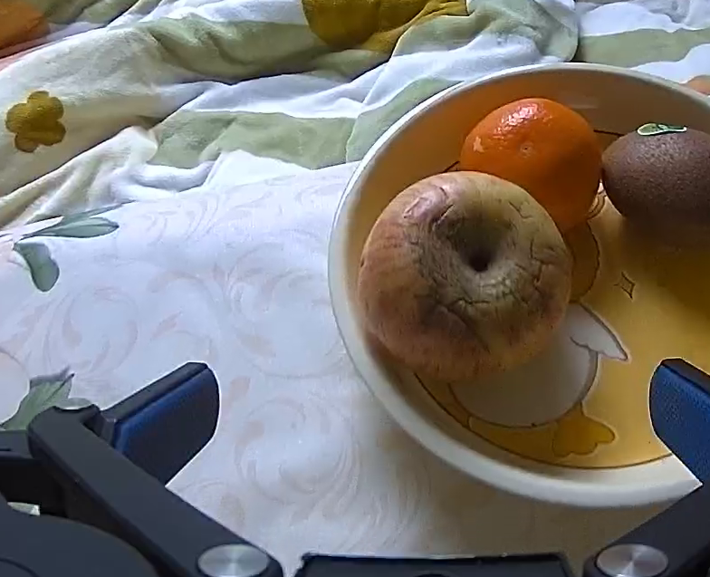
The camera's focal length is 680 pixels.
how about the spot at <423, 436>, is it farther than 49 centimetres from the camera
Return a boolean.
False
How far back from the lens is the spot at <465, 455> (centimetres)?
Depth: 19.9 centimetres.
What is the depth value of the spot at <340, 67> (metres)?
0.613 metres, roughly.
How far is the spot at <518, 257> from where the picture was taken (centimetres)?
Close to 20.3 centimetres.
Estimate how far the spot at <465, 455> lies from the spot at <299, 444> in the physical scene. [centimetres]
Roughly 7.0 centimetres in a straight line.
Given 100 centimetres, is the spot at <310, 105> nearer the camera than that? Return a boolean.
True
